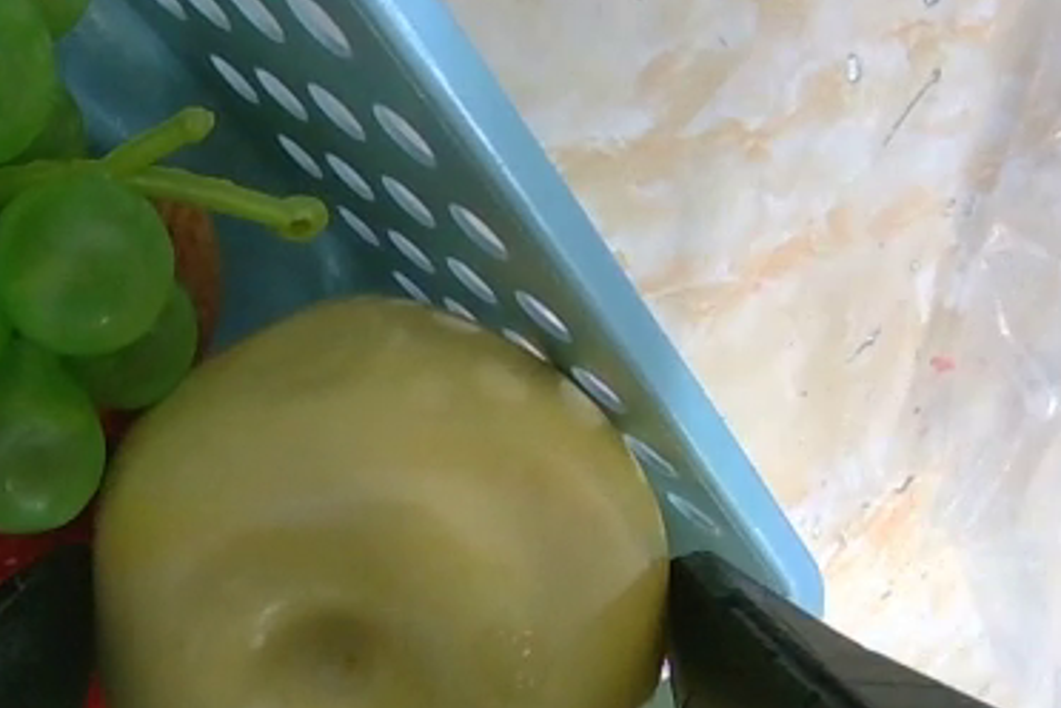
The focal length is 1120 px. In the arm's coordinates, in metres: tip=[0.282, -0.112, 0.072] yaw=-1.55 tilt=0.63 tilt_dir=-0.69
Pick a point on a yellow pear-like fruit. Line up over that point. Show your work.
Yellow pear-like fruit: at (383, 543)
Going straight down, the gripper lands at: (383, 581)
Offset right in the image ≈ -0.013 m
Offset up in the image ≈ 0.023 m
Image right, in the arm's axes = (cos(yaw), sin(yaw)) = (cos(-1.55), sin(-1.55)) = (0.021, -1.000)
Image up, in the arm's axes = (-sin(yaw), cos(yaw)) = (1.000, 0.021)
Move = offset right × image right + offset up × image up = -0.013 × (0.021, -1.000) + 0.023 × (1.000, 0.021) = (0.023, 0.013) m
New position = tip + move = (0.282, -0.112) + (0.023, 0.013) = (0.305, -0.099) m
Length of the move = √(0.023² + 0.013²) = 0.026 m
Already lined up (within 0.02 m)? 0.026 ≥ 0.02, so no
